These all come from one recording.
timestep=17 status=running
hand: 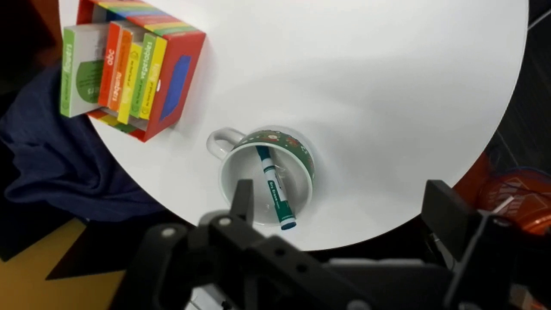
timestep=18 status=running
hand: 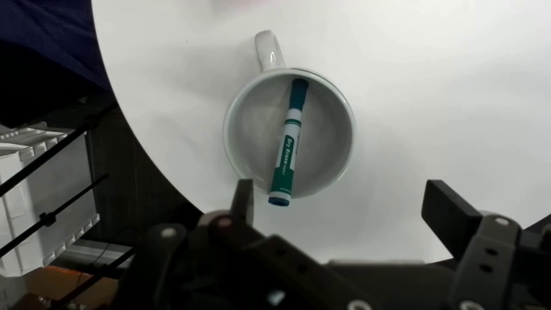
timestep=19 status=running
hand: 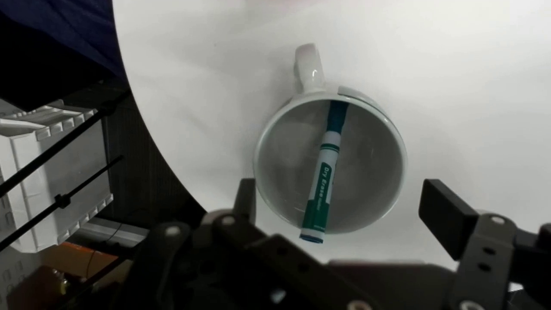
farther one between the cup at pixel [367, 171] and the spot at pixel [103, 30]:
the spot at pixel [103, 30]
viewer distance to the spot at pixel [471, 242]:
4 inches
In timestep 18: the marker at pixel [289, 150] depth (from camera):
12 inches
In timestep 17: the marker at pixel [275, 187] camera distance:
16 inches
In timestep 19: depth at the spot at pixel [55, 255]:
54 inches
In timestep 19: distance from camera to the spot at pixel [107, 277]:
55 inches
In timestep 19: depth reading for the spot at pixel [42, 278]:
58 inches
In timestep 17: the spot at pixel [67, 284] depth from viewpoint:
41 inches
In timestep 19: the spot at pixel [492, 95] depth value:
12 inches
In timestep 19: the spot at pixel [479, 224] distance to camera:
4 inches
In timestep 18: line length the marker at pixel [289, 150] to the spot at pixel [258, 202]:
5 inches
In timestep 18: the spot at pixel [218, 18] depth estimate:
14 inches
